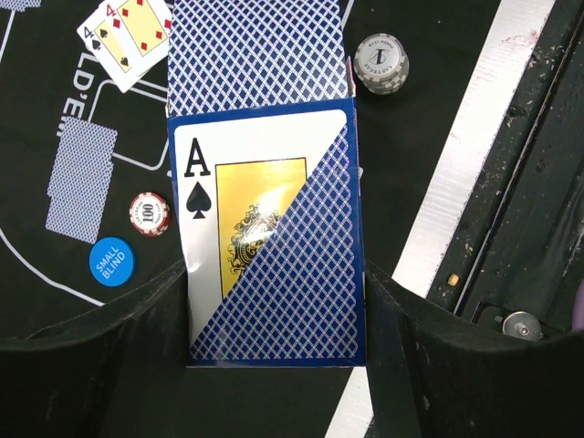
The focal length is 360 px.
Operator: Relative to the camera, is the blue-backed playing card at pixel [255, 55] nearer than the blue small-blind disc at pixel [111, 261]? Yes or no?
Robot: yes
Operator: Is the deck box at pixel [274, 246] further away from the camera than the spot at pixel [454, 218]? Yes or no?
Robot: no
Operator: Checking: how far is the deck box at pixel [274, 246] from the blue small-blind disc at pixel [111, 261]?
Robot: approx. 30.7 cm
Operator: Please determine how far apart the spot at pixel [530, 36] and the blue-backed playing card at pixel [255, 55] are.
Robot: approx. 29.8 cm
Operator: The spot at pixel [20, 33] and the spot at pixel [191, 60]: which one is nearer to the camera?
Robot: the spot at pixel [191, 60]
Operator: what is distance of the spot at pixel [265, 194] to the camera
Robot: approx. 11.8 cm
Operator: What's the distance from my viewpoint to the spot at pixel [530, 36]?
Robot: approx. 30.1 cm
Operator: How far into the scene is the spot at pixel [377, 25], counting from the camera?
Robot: approx. 32.0 cm
